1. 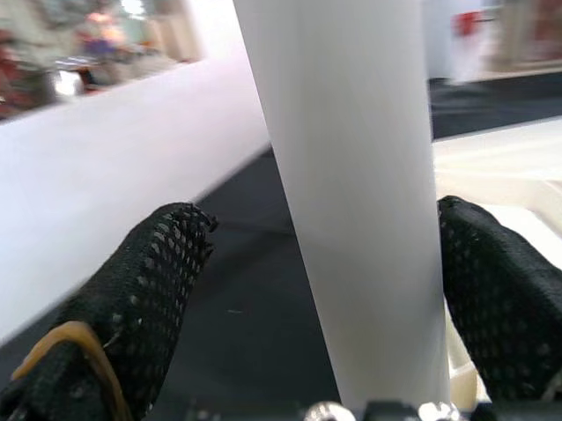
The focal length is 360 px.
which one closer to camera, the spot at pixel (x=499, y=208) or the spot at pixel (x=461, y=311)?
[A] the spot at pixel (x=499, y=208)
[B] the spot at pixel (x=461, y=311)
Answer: [B]
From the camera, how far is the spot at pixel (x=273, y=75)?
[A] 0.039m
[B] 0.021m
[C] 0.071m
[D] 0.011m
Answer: [C]
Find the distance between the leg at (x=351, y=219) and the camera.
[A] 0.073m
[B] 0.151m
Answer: [A]
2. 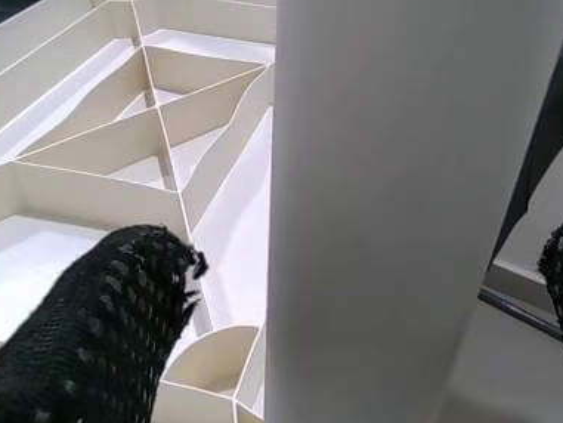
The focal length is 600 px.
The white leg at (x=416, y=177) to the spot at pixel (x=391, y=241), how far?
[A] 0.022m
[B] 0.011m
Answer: [B]
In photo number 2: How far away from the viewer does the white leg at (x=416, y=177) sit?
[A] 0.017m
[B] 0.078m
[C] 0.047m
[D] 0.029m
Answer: [B]
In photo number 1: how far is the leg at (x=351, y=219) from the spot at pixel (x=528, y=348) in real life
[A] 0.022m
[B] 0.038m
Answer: [B]
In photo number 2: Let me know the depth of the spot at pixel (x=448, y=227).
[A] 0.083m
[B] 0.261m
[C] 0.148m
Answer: [A]
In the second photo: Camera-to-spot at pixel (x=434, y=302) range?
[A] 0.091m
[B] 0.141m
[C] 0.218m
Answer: [A]
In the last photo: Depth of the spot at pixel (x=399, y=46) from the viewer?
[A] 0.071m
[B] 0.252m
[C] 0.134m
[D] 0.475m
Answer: [A]
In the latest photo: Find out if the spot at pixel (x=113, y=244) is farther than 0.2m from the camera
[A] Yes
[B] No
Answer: [B]
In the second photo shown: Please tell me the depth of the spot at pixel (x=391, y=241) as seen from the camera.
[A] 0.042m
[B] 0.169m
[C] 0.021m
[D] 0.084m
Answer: [D]
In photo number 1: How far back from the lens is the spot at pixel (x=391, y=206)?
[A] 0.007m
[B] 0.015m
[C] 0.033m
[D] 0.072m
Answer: [D]
